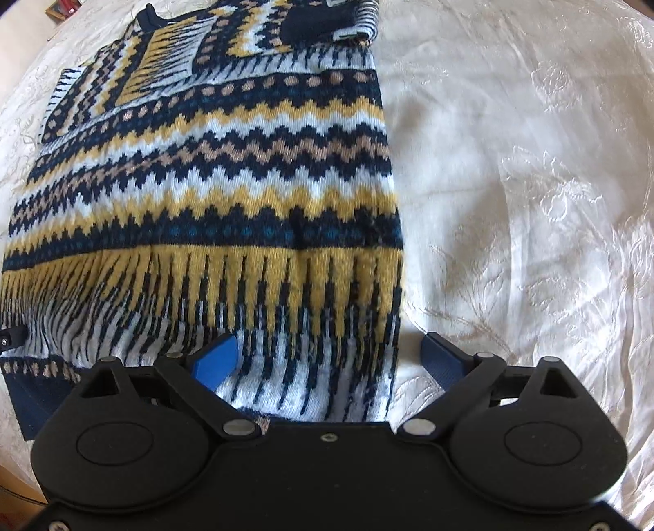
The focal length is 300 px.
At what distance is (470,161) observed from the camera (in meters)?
0.16

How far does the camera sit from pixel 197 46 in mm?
208

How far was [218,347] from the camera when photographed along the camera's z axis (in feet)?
0.35

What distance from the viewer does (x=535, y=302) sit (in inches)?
5.00

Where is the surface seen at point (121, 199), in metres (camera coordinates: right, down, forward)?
(-0.143, -0.048, 0.169)

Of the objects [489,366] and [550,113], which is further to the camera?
[550,113]

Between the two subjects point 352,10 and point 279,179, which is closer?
point 279,179

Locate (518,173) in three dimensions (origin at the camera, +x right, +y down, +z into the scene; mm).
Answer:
(115, -58, 154)

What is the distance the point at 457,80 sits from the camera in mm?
182

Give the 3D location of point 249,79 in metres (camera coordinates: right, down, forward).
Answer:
(-0.063, -0.147, 0.196)

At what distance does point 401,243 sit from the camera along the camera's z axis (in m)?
0.14

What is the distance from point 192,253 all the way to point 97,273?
0.265 ft

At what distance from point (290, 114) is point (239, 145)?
0.04m

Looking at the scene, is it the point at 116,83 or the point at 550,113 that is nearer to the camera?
the point at 550,113

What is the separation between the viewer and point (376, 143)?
0.16 meters

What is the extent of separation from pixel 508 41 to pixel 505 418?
299 millimetres

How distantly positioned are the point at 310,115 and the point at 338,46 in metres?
0.09

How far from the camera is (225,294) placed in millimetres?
146

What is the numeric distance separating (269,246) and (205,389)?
3.62 inches

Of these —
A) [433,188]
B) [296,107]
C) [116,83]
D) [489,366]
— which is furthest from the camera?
[116,83]

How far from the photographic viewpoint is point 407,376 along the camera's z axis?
0.13 metres

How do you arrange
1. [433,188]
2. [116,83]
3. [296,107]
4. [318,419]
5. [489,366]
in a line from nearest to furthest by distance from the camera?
[489,366] → [318,419] → [433,188] → [296,107] → [116,83]

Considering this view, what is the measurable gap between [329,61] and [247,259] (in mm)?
164
